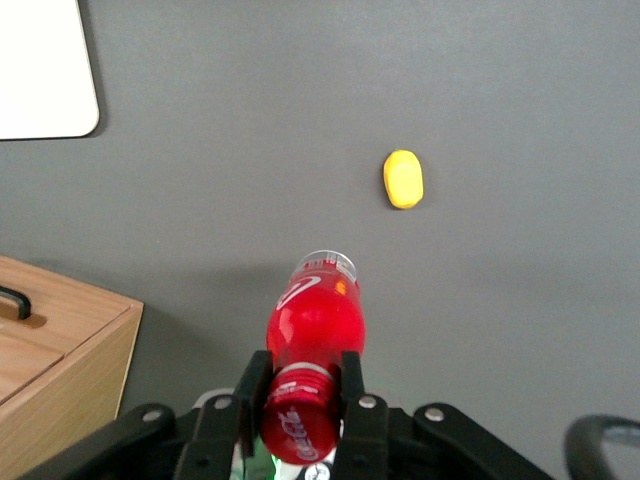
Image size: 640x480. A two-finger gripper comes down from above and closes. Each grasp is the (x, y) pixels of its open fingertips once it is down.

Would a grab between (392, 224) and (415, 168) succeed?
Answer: No

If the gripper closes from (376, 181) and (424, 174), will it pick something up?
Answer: Yes

